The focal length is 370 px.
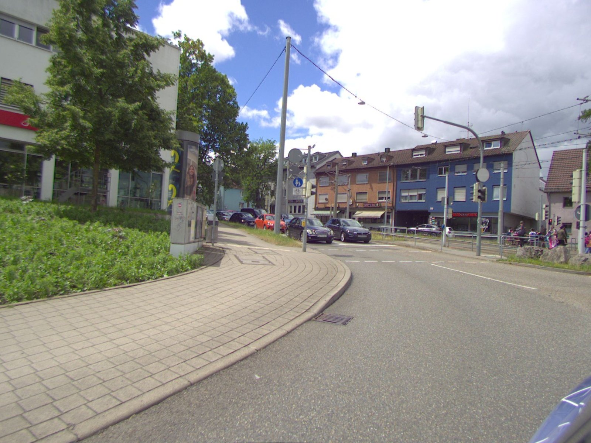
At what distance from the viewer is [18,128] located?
20.2 meters

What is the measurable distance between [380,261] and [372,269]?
214 cm

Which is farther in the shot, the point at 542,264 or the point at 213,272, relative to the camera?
the point at 542,264

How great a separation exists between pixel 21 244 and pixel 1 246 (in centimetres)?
71

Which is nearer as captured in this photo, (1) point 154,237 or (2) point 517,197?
(1) point 154,237

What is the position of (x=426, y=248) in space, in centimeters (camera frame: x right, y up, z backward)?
(662, -133, -1899)

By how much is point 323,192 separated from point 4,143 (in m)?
45.7

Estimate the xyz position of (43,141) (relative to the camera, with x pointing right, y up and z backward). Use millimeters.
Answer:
(-8737, 2652, -12300)

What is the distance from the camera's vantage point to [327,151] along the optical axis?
69.0 metres

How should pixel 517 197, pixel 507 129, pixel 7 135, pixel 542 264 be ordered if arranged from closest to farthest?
pixel 542 264 → pixel 7 135 → pixel 517 197 → pixel 507 129

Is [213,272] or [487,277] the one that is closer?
[213,272]

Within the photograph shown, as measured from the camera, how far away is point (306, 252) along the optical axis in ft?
45.6

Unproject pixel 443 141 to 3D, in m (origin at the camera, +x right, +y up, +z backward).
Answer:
(21.28, 11.09, -53.75)

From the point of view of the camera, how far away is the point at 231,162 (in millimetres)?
36291

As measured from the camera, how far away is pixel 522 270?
11.7 m

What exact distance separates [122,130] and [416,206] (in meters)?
42.8

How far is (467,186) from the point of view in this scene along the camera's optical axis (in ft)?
150

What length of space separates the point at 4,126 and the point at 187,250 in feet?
60.1

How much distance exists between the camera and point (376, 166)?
55.0 meters

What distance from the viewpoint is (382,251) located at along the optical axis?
54.3 feet

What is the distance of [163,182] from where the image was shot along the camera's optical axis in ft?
87.1

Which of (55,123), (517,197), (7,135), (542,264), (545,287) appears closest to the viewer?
(545,287)

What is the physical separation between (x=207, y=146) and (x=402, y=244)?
25.8 m
